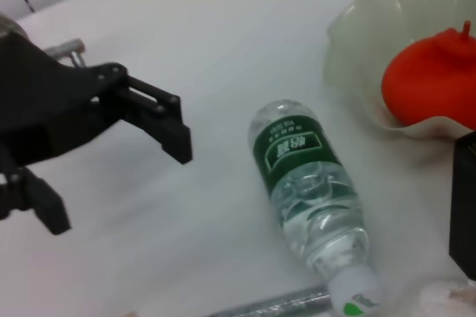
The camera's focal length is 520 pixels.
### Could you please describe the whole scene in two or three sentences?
A clear plastic bottle with a green label and a white cap lies on a white surface, next to a metallic rod-like object at the bottom edge. At the upper right, a pale bowl with a wavy rim holds a round red item, and a black object sits at the right edge. Dark gripper fingers reach in from the left.

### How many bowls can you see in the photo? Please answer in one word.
One

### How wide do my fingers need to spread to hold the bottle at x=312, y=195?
2.2 inches.

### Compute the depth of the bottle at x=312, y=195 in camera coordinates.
13.6 inches.

